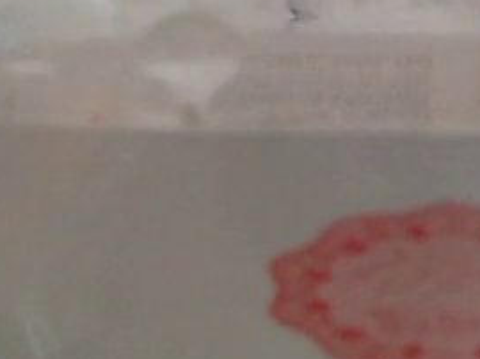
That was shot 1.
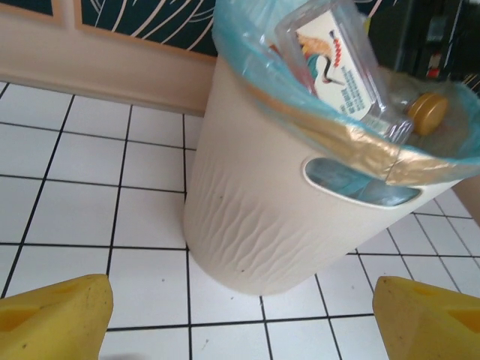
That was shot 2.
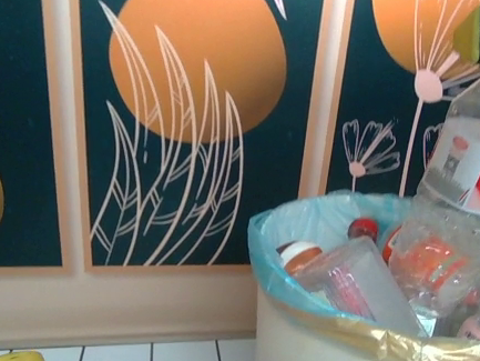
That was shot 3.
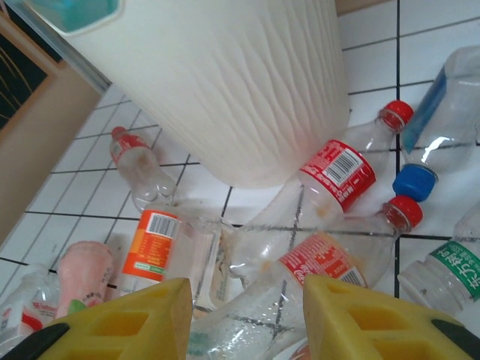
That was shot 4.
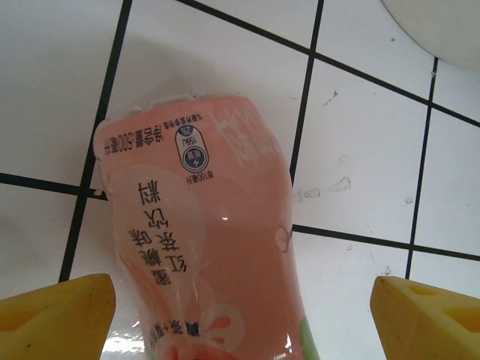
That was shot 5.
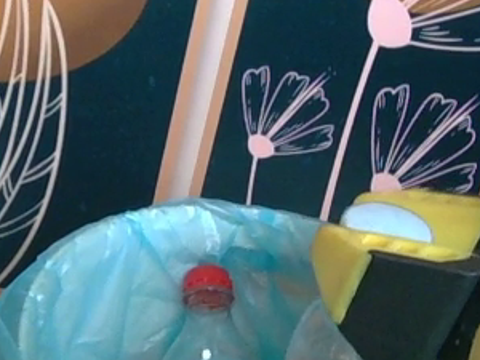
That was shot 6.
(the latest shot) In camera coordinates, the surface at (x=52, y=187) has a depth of 53.8 cm.
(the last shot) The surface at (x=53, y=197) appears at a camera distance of 54.2 cm.
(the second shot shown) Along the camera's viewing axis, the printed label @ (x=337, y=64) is 20.6 cm out.
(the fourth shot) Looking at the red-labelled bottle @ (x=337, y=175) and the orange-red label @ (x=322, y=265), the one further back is the red-labelled bottle.
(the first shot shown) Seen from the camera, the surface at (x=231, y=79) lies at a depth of 22.9 cm.
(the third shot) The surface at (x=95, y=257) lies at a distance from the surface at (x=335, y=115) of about 41.2 cm.
